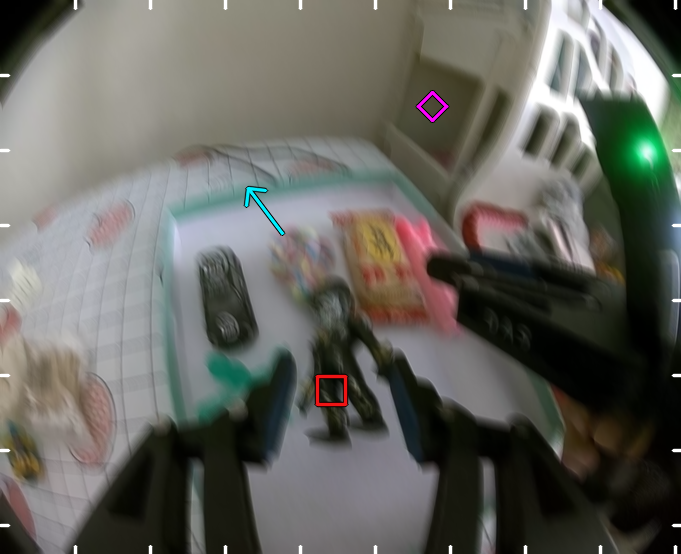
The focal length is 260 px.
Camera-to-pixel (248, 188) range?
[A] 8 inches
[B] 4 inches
[A] 8 inches
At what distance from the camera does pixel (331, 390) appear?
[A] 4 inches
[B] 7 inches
[A] 4 inches
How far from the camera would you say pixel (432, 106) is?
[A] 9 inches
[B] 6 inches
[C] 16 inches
[C] 16 inches
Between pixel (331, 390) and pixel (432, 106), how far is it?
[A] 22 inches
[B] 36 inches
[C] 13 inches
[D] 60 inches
[A] 22 inches
